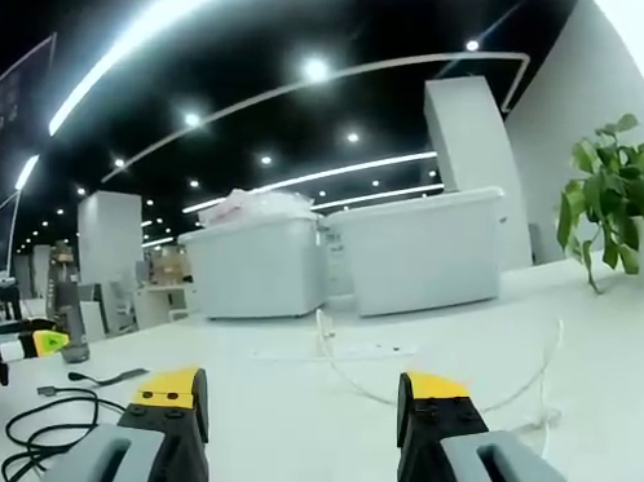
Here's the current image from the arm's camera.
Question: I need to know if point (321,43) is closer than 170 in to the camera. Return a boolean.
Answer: true

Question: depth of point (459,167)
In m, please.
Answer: approximately 2.420 m

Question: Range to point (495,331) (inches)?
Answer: approximately 13.6 in

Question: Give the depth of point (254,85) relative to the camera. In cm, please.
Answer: approximately 269.4 cm

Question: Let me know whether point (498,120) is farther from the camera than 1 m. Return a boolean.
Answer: true

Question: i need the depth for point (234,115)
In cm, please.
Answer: approximately 327.0 cm

